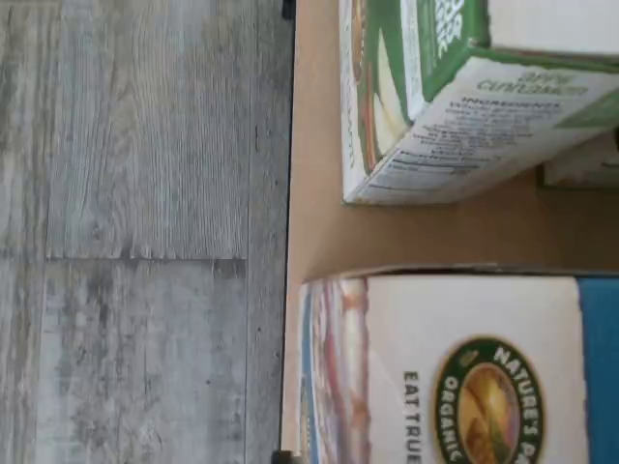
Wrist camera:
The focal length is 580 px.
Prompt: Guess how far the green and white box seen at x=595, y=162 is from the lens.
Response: Looking through the camera, the green and white box seen at x=595, y=162 is about 267mm away.

